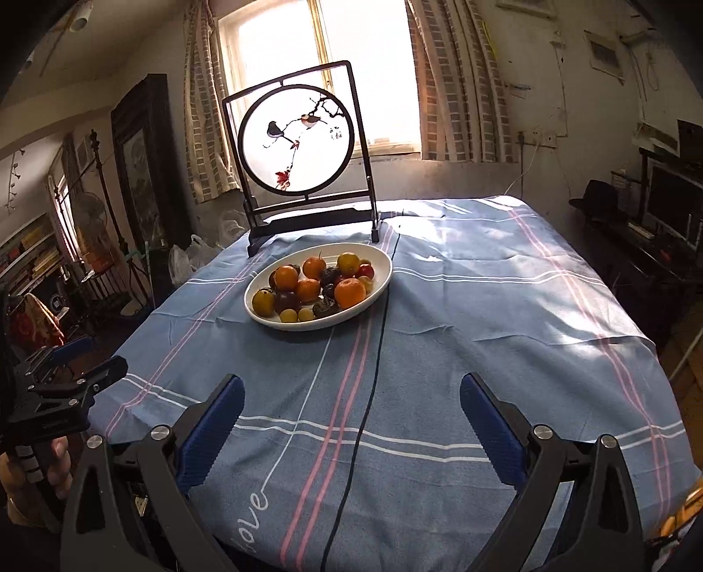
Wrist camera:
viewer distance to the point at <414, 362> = 0.30m
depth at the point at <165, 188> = 1.31m
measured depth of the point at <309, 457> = 0.22m
